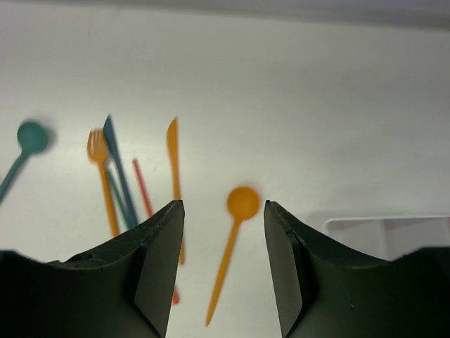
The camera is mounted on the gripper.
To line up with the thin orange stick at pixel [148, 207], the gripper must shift left.
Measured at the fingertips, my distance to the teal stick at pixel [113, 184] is 25.0 centimeters.
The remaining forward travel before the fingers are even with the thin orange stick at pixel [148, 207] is 11.2 centimeters.
